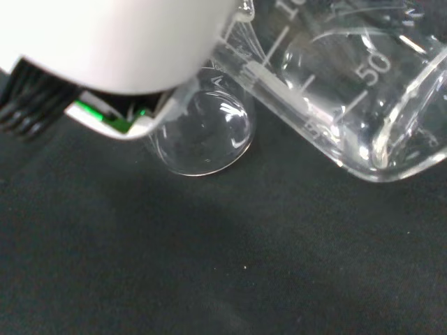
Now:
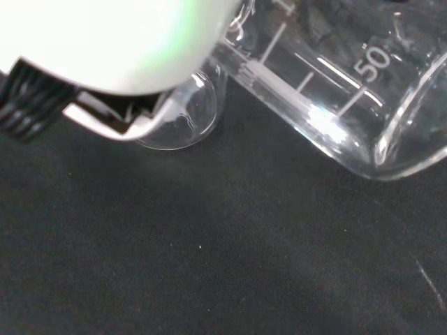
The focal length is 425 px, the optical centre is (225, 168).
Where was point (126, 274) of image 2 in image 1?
[171, 303]
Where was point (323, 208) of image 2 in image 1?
[378, 212]
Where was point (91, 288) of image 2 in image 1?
[138, 320]
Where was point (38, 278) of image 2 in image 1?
[87, 314]
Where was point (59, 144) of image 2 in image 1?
[105, 183]
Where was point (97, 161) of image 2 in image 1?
[139, 194]
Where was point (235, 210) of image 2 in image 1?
[279, 225]
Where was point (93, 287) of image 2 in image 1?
[140, 319]
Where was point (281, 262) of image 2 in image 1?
[337, 276]
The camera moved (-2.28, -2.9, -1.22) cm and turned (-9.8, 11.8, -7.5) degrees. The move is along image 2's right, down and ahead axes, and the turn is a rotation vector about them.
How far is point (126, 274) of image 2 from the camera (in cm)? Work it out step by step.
Same point in image 1: (171, 303)
Lens distortion: small
With the camera's turn undone = (171, 303) rotated by (9.8, -11.8, 7.5) degrees = (69, 217)
Shift in x = 69 − 126 = -57 px
Pixels from centre = 69 − 225 = -156 px
Depth = (focal length × move right − pixels from centre × move ahead) / shift = (425 × (-2.28) − (-156) × (-1.22)) / (-57) = (-969 − 190.32) / (-57) = -1159.32 / (-57) = 20.3 cm
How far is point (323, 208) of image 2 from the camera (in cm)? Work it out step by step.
Same point in image 1: (378, 212)
Lens distortion: small
With the camera's turn undone = (378, 212) rotated by (9.8, -11.8, 7.5) degrees = (282, 152)
Shift in y = 152 − 208 = -56 px
Pixels from centre = 152 − 168 = -16 px
Depth = (focal length × move down − pixels from centre × move ahead) / shift = (425 × (-2.9) − (-16) × (-1.22)) / (-56) = (-1232.5 − 19.52) / (-56) = -1252.02 / (-56) = 22.4 cm
